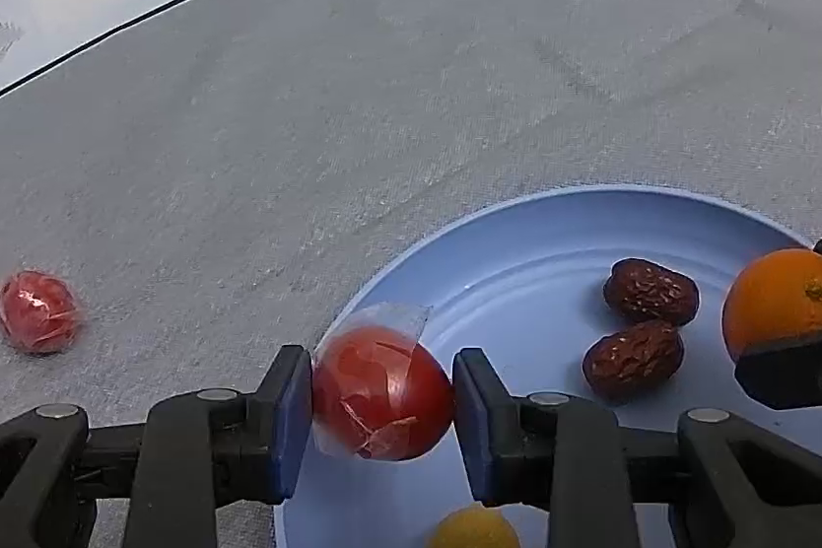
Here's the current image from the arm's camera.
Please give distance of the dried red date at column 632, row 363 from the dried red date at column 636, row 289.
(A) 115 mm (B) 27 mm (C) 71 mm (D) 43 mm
B
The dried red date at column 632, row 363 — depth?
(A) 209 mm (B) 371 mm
A
